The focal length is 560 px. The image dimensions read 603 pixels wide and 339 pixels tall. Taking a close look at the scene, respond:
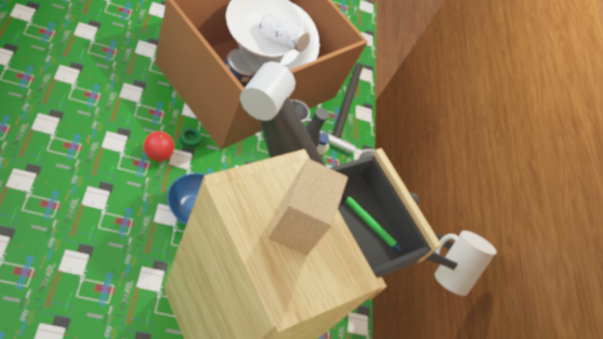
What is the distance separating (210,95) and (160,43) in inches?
8.21

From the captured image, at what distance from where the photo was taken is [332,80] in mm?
1480

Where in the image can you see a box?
[307,207]

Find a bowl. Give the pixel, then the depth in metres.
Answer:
(251,15), 1.431 metres

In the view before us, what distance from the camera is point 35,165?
3.894 ft

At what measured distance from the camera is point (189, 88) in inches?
53.58

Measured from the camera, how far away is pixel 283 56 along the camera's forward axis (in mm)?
1454

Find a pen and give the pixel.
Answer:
(371, 223)

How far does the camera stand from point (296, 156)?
2.865 ft

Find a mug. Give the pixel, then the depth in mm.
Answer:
(467, 260), 1146 mm

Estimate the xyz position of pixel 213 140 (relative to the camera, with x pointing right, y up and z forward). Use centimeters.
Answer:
(-21.5, 7.2, 137.6)

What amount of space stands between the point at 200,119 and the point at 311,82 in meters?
0.287

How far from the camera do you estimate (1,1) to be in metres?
1.389

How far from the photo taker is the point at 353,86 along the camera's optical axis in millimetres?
1607

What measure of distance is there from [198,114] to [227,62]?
0.484 feet

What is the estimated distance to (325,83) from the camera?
1.463 m

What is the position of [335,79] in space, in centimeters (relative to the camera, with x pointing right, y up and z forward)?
(8.7, 23.4, 148.4)

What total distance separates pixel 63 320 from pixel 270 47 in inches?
31.12
